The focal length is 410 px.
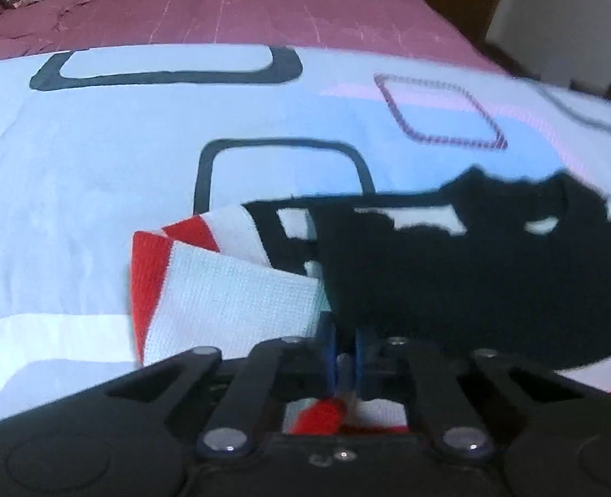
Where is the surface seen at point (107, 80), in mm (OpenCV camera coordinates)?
(-170, -137, 292)

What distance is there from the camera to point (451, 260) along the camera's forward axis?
20.0 centimetres

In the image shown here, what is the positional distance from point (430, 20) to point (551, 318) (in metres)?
1.560

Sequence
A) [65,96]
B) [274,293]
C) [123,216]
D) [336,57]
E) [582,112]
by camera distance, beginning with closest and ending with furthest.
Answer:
1. [274,293]
2. [123,216]
3. [65,96]
4. [336,57]
5. [582,112]

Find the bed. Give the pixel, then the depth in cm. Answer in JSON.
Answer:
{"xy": [83, 183], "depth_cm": 21.1}

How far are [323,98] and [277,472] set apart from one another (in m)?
0.299

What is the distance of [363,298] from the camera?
166 millimetres

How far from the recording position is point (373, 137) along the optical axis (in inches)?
11.22

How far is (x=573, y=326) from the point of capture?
6.73 inches

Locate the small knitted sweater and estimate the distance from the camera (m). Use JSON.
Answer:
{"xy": [508, 271], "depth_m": 0.199}

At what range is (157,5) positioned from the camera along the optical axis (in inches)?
48.10

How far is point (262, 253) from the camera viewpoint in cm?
19.0

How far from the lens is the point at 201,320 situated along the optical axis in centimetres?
15.3

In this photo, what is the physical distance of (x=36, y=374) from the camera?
13.6 cm

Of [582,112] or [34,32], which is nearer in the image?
[582,112]

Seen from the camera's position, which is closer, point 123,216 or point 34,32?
point 123,216

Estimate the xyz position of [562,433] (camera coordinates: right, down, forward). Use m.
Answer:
(0.043, 0.033, 0.054)

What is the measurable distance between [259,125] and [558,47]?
309.8cm

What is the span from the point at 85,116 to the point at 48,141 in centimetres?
3.6
